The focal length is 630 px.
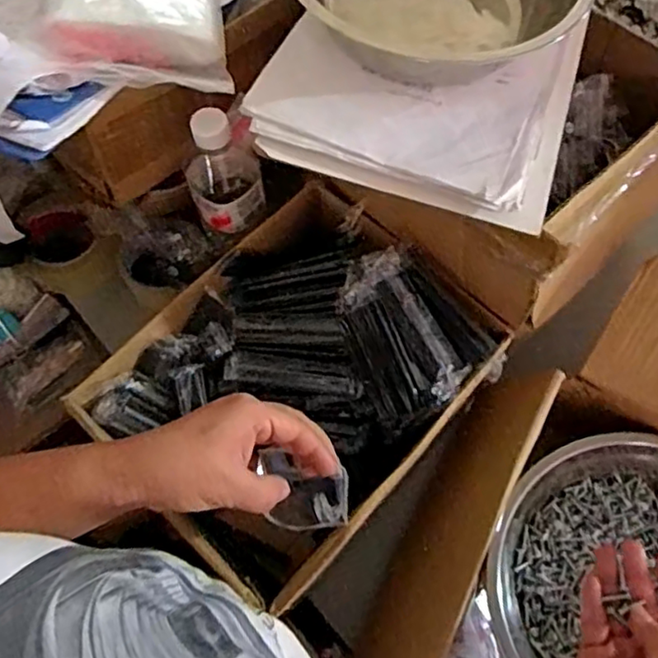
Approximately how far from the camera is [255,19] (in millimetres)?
551

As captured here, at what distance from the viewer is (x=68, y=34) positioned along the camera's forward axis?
0.467 metres

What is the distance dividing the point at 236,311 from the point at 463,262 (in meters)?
0.214

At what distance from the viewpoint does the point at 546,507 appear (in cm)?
57.3

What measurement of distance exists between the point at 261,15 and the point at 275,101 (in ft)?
0.404

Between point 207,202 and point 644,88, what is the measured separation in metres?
0.449

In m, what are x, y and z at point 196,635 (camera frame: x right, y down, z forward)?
(-0.070, 0.167, 0.362)

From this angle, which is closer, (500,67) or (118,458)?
(118,458)

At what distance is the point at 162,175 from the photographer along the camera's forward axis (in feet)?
1.962

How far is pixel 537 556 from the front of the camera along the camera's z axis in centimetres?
55.4

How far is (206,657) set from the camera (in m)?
0.344

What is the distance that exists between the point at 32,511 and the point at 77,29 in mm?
340

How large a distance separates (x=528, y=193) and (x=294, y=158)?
179mm

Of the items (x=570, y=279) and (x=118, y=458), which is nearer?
(x=118, y=458)

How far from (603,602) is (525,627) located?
0.118 m

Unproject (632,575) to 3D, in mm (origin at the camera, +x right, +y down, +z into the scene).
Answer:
(220, 174, 445)

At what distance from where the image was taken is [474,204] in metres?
0.453

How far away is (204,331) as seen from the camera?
1.935 ft

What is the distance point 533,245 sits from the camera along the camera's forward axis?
465mm

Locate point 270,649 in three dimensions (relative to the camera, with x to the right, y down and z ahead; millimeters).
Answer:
(-34, 202, 417)
